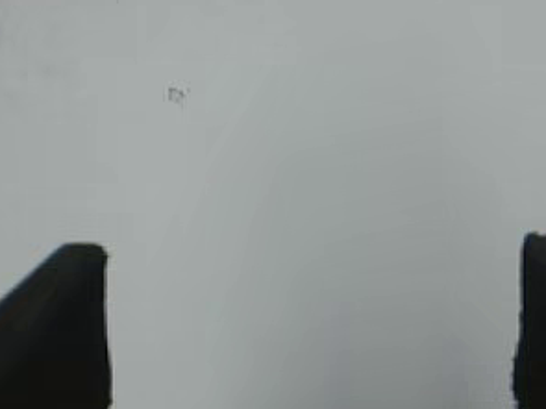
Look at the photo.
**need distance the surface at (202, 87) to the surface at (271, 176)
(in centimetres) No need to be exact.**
6

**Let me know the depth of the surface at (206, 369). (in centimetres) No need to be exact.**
35

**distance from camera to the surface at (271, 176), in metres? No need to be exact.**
0.39

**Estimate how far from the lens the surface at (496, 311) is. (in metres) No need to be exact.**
0.36

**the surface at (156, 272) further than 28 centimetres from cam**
yep

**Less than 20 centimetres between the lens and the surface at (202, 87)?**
nope

